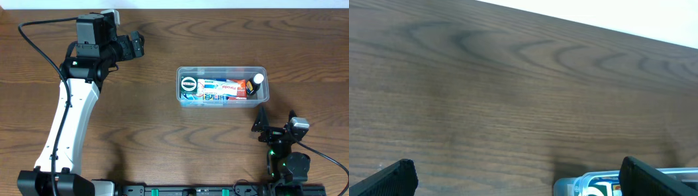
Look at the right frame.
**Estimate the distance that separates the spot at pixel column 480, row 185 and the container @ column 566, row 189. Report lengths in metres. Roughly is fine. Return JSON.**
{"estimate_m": 0.13}

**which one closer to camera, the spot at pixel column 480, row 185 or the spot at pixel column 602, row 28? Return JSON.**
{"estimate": "spot at pixel column 480, row 185"}

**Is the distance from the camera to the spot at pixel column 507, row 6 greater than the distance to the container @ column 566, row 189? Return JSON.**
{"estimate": true}

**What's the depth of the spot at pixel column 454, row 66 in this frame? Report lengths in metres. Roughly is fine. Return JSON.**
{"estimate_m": 0.36}

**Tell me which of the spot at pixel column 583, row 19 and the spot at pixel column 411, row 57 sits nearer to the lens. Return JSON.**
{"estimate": "spot at pixel column 411, row 57"}

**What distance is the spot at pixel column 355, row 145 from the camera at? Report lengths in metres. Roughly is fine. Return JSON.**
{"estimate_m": 0.28}

